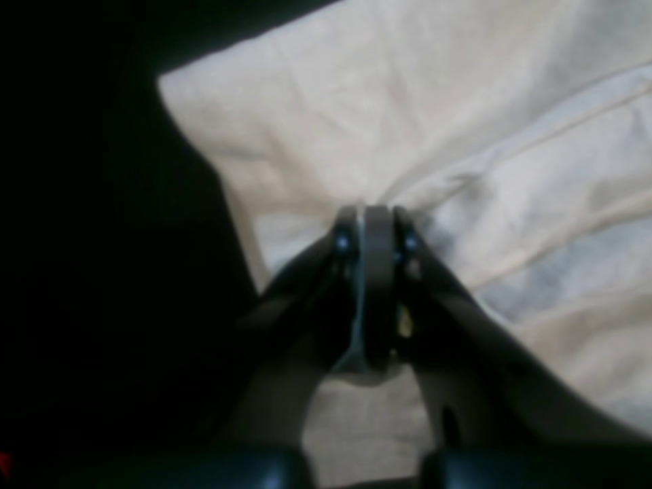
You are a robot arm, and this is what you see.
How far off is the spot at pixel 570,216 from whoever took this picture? 97 mm
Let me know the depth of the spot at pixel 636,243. 94 mm
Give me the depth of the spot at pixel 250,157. 122 mm
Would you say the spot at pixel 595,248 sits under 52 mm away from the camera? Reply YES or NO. NO
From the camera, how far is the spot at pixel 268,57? 110 mm
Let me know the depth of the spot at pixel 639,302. 99 mm
